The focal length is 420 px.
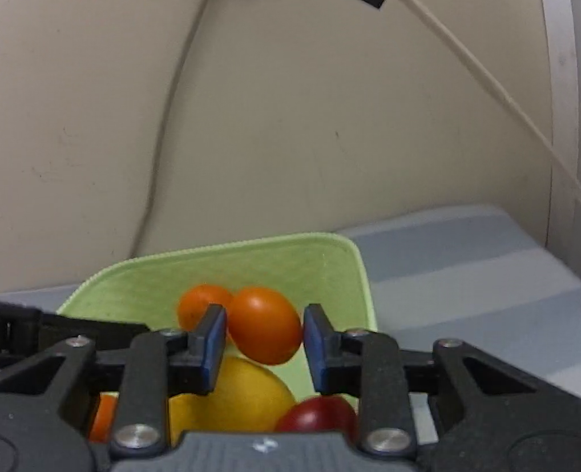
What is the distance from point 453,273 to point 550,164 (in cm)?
19.1

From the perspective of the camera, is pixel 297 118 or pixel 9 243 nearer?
pixel 297 118

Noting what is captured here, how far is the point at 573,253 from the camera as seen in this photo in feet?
1.19

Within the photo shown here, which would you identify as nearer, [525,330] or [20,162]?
[525,330]

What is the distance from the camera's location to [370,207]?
375 mm

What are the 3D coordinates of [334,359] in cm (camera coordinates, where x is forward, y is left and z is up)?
(10.5, -1.1, -3.2)

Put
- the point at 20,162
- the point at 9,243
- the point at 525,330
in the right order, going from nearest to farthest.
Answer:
1. the point at 525,330
2. the point at 20,162
3. the point at 9,243

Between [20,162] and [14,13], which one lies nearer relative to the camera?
[14,13]

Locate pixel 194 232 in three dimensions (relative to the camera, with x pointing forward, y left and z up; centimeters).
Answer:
(38.2, 8.7, 0.3)

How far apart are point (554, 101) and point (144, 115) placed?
14.62 inches

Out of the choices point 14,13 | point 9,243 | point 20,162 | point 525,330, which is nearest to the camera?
point 525,330

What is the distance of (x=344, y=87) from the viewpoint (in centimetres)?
32.9

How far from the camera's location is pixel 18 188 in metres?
0.36

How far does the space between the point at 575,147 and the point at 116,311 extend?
39.8 cm

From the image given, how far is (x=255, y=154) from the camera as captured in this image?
13.86 inches

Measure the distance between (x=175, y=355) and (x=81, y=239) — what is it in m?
0.34

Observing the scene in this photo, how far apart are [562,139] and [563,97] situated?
0.04 metres

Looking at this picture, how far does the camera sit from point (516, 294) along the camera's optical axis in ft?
0.79

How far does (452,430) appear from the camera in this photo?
0.190 ft

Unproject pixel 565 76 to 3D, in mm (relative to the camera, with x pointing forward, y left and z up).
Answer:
(299, -246, 135)

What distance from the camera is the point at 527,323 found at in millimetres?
213

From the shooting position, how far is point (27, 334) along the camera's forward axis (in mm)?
101

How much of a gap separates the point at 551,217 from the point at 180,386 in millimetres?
413
